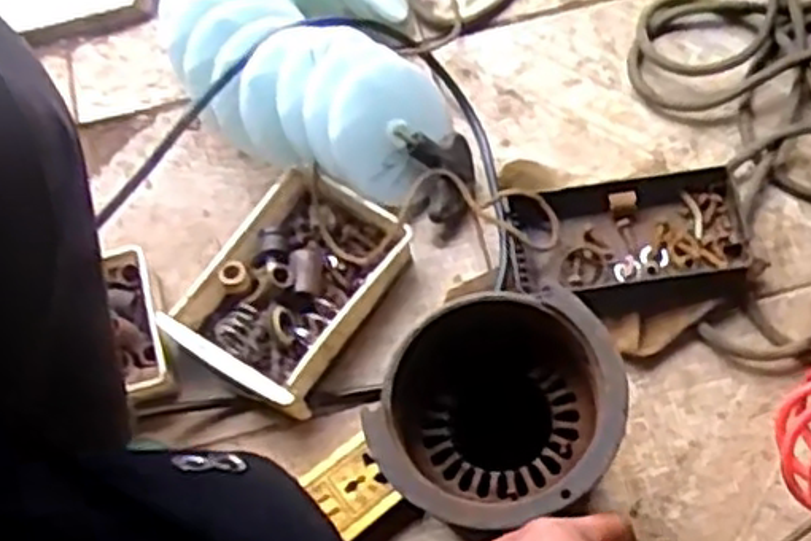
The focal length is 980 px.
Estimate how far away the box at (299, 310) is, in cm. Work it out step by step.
Opposite edges: (353, 192), (225, 382)
Real size ≈ 17.7 cm
Size in the image = √((353 − 225)² + (382 − 192)²) = 229 px
Depth = focal length × real size / size in the image = 980 × 17.7 / 229 = 75.7 cm
